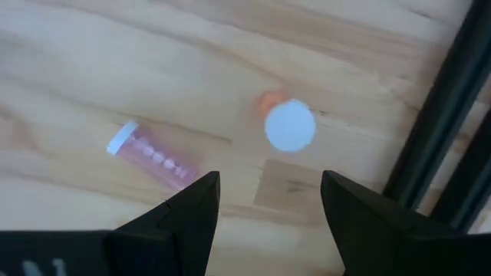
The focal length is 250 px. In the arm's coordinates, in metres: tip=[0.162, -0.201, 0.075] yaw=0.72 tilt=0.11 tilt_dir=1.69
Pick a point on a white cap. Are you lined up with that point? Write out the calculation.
White cap: at (289, 124)
Spot straight below the gripper: (255, 133)
Gap right in the picture ≈ 0.011 m
Gap up in the picture ≈ 0.021 m
Picture right, in the arm's axes = (cos(yaw), sin(yaw)) = (cos(0.72), sin(0.72)) = (0.752, 0.659)
Picture up, in the arm's axes = (-sin(yaw), cos(yaw)) = (-0.659, 0.752)
Move = gap right * picture right + gap up * picture up = 0.011 * (0.752, 0.659) + 0.021 * (-0.659, 0.752) = (-0.006, 0.023) m
Goal = tip + move = (0.162, -0.201) + (-0.006, 0.023) = (0.156, -0.178) m
Length of the move = sqrt((-0.006)^2 + 0.023^2) = 0.024 m
Lined up (within 0.02 m)? 0.024 >= 0.02, so no
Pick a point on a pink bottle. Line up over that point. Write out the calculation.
Pink bottle: at (152, 156)
Spot straight below the gripper: (255, 133)
Gap right in the picture ≈ -0.080 m
Gap up in the picture ≈ -0.017 m
Picture right, in the arm's axes = (cos(yaw), sin(yaw)) = (cos(0.72), sin(0.72)) = (0.752, 0.659)
Picture up, in the arm's axes = (-sin(yaw), cos(yaw)) = (-0.659, 0.752)
Move = gap right * picture right + gap up * picture up = -0.080 * (0.752, 0.659) + (-0.017) * (-0.659, 0.752) = (-0.049, -0.066) m
Goal = tip + move = (0.162, -0.201) + (-0.049, -0.066) = (0.113, -0.267) m
Length of the move = sqrt((-0.049)^2 + (-0.066)^2) = 0.082 m
Lined up to begin with (within 0.02 m)? 0.082 >= 0.02, so no
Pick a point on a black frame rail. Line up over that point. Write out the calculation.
Black frame rail: at (441, 100)
Spot straight below the gripper: (255, 133)
Gap right in the picture ≈ 0.134 m
Gap up in the picture ≈ 0.026 m
Picture right, in the arm's axes = (cos(yaw), sin(yaw)) = (cos(0.72), sin(0.72)) = (0.752, 0.659)
Picture up, in the arm's axes = (-sin(yaw), cos(yaw)) = (-0.659, 0.752)
Move = gap right * picture right + gap up * picture up = 0.134 * (0.752, 0.659) + 0.026 * (-0.659, 0.752) = (0.084, 0.108) m
Goal = tip + move = (0.162, -0.201) + (0.084, 0.108) = (0.246, -0.093) m
Length of the move = sqrt(0.084^2 + 0.108^2) = 0.137 m
Lined up to begin with (within 0.02 m)? 0.137 >= 0.02, so no
